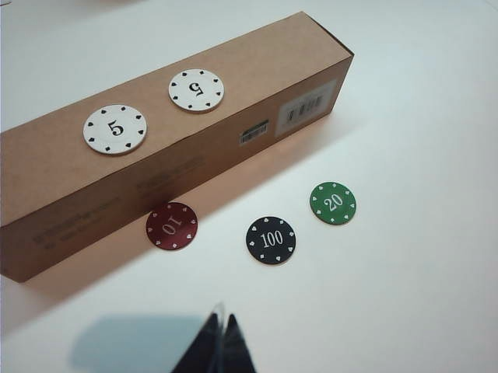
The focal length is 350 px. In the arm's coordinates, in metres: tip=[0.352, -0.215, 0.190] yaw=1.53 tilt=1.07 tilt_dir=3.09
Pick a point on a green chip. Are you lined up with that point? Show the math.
Green chip: pixel (332, 203)
Going straight down, the gripper lands: below the picture
Error right in the picture ≈ 0.077 m
Error up in the picture ≈ 0.128 m
Picture right, in the arm's axes = (cos(yaw), sin(yaw)) = (cos(1.53), sin(1.53)) = (0.041, 0.999)
Picture up, in the arm's axes = (-sin(yaw), cos(yaw)) = (-0.999, 0.041)
Move = error right × picture right + error up × picture up = 0.077 × (0.041, 0.999) + 0.128 × (-0.999, 0.041) = (-0.125, 0.082) m
Target = tip + move = (0.352, -0.215) + (-0.125, 0.082) = (0.227, -0.133) m
Length of the move = √((-0.125)² + 0.082²) = 0.149 m
Lined up (within 0.02 m)? 0.149 ≥ 0.02, so no
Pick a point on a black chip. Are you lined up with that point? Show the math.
Black chip: pixel (271, 240)
Going straight down, the gripper lands: below the picture
Error right in the picture ≈ 0.026 m
Error up in the picture ≈ 0.093 m
Picture right, in the arm's axes = (cos(yaw), sin(yaw)) = (cos(1.53), sin(1.53)) = (0.041, 0.999)
Picture up, in the arm's axes = (-sin(yaw), cos(yaw)) = (-0.999, 0.041)
Move = error right × picture right + error up × picture up = 0.026 × (0.041, 0.999) + 0.093 × (-0.999, 0.041) = (-0.092, 0.030) m
Target = tip + move = (0.352, -0.215) + (-0.092, 0.030) = (0.260, -0.185) m
Length of the move = √((-0.092)² + 0.030²) = 0.097 m
Lined up (within 0.02 m)? 0.097 ≥ 0.02, so no
